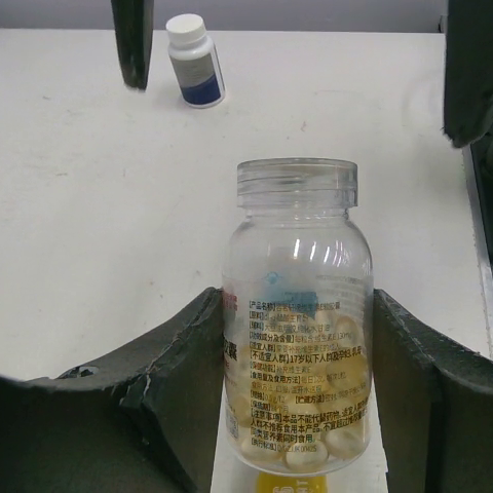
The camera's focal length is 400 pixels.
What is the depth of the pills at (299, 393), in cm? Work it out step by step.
Actual size: about 4.4 cm
Opposite edges: (227, 393), (368, 393)
Size in the image = 368 - 227 = 141 px
Depth = focal length * actual size / size in the image = 400 * 4.4 / 141 = 12.5 cm
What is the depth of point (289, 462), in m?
0.116
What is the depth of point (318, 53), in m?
0.521
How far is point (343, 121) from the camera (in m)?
0.443
